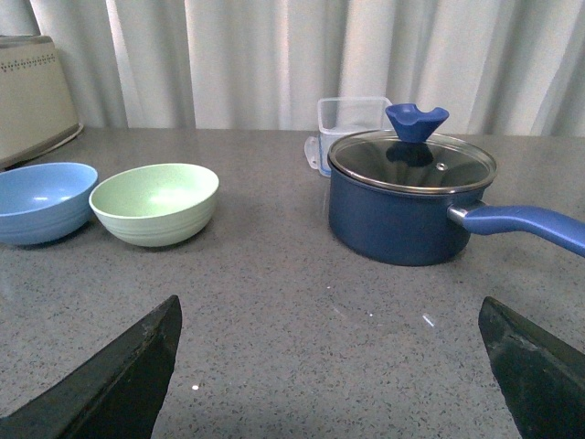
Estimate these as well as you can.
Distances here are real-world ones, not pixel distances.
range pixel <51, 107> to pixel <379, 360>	726 mm
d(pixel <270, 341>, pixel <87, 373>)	229 mm
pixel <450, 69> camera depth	692 mm
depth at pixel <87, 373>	69 mm
